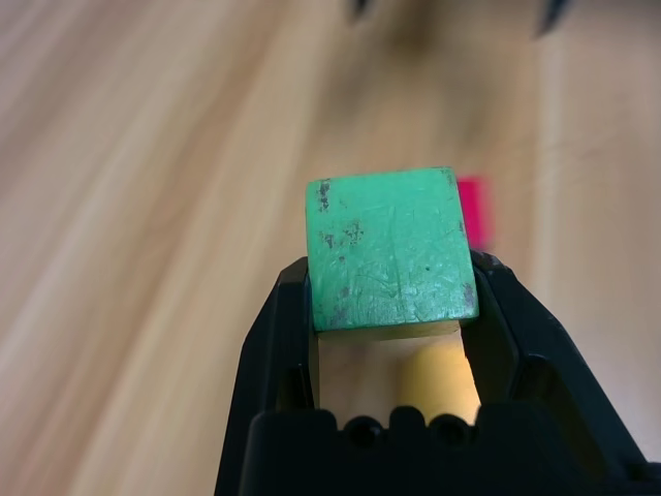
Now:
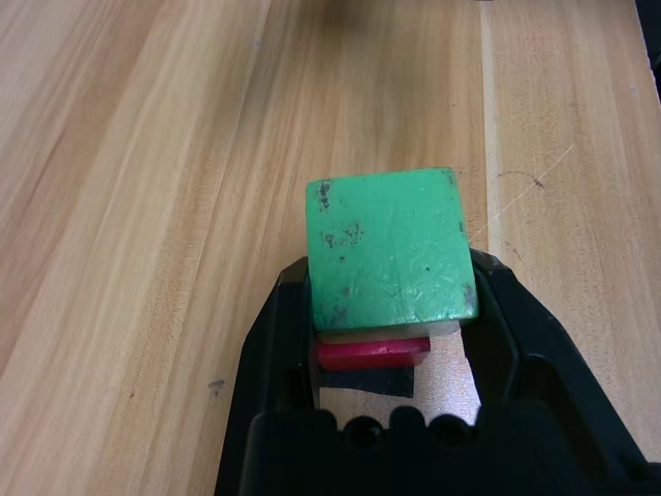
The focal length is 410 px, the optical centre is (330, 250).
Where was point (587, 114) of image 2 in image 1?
[639, 102]
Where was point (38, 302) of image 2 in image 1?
[200, 215]
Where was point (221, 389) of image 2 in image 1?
hidden
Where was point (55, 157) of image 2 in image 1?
[212, 119]
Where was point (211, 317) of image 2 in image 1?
hidden
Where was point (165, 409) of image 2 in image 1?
hidden
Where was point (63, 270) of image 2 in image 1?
[218, 195]
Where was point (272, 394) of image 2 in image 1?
on the gripper
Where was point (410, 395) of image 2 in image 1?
hidden
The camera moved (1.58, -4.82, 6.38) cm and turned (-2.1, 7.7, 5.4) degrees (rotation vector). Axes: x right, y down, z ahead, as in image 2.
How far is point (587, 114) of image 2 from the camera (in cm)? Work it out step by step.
Same point in image 1: (639, 102)
Lens distortion: small
Without the rotation = (639, 102) rotated by (2.1, -7.7, -5.4) degrees = (549, 74)
Shift in y = 74 - 114 = -40 px
Pixels from centre = 74 - 250 = -176 px
Depth = (focal length * move down - pixels from centre * move ahead) / shift = (410 * (-4.82) - (-176) * 6.38) / (-40) = (-1976.2 - (-1122.88)) / (-40) = -853.32 / (-40) = 21.3 cm
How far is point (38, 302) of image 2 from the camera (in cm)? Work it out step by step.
Same point in image 1: (200, 215)
Lens distortion: small
Without the rotation = (200, 215) rotated by (2.1, -7.7, -5.4) degrees = (132, 213)
Shift in x = 132 - 38 = 94 px
Pixels from centre = 132 - 330 = -198 px
Depth = (focal length * move right - pixels from centre * move ahead) / shift = (410 * 1.58 - (-198) * 6.38) / 94 = (647.8 - (-1263.24)) / 94 = 1911.04 / 94 = 20.3 cm
